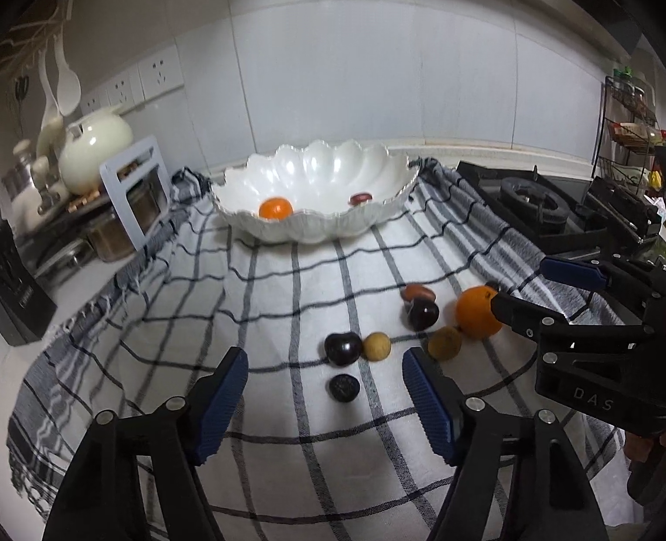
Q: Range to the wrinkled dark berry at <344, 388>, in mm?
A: roughly 177 millimetres
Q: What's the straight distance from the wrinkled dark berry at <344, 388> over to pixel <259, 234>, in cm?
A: roughly 18.9 centimetres
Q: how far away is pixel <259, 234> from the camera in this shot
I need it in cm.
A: roughly 28.8 centimetres
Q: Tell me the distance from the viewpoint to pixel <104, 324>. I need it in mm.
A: roughly 251 millimetres
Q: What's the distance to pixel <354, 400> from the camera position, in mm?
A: roughly 181 millimetres
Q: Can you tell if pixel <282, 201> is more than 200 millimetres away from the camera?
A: yes
